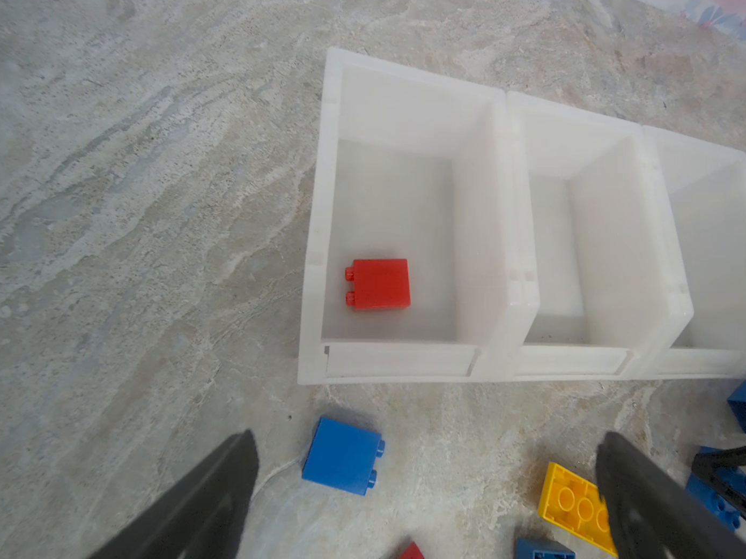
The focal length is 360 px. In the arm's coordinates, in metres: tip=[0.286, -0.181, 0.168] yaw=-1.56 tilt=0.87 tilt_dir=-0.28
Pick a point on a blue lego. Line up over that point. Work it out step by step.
Blue lego: pixel (346, 448)
Going straight down, the gripper lands at: (351, 409)
Error right in the picture ≈ -0.004 m
Error up in the picture ≈ -0.019 m
Picture right, in the arm's axes = (cos(yaw), sin(yaw)) = (cos(-1.56), sin(-1.56)) = (0.011, -1.000)
Picture up, in the arm's axes = (-sin(yaw), cos(yaw)) = (1.000, 0.011)
Move = error right × picture right + error up × picture up = -0.004 × (0.011, -1.000) + (-0.019) × (1.000, 0.011) = (-0.019, 0.004) m
Goal = tip + move = (0.286, -0.181) + (-0.019, 0.004) = (0.267, -0.177) m
Length of the move = √((-0.019)² + 0.004²) = 0.019 m
Lined up before the move (within 0.02 m)? 0.019 < 0.02, so yes
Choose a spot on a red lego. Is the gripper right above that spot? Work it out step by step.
Red lego: pixel (378, 276)
Going straight down, the gripper lands at: (351, 409)
Error right in the picture ≈ 0.010 m
Error up in the picture ≈ 0.079 m
Picture right, in the arm's axes = (cos(yaw), sin(yaw)) = (cos(-1.56), sin(-1.56)) = (0.011, -1.000)
Picture up, in the arm's axes = (-sin(yaw), cos(yaw)) = (1.000, 0.011)
Move = error right × picture right + error up × picture up = 0.010 × (0.011, -1.000) + 0.079 × (1.000, 0.011) = (0.079, -0.009) m
Goal = tip + move = (0.286, -0.181) + (0.079, -0.009) = (0.365, -0.190) m
Length of the move = √(0.079² + (-0.009)²) = 0.080 m
Lined up (within 0.02 m)? 0.080 ≥ 0.02, so no
